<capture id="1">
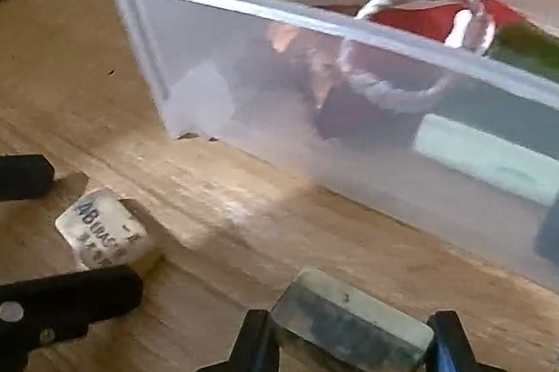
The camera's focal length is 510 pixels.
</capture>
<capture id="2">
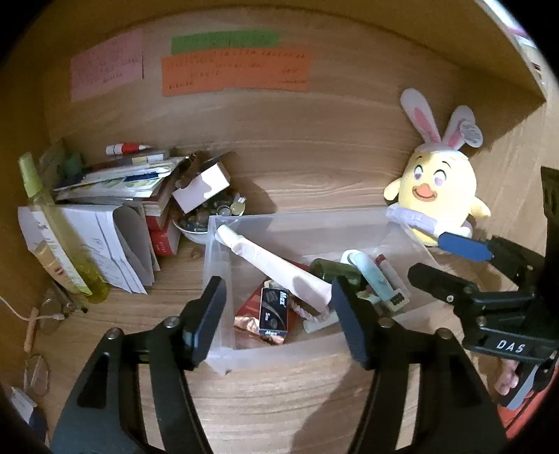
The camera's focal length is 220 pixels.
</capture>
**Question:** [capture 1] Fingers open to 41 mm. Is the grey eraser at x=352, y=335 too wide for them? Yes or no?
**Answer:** no

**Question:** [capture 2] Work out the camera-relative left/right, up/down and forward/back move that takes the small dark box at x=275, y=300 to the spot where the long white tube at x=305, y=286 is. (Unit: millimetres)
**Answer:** right by 32, up by 13, forward by 6

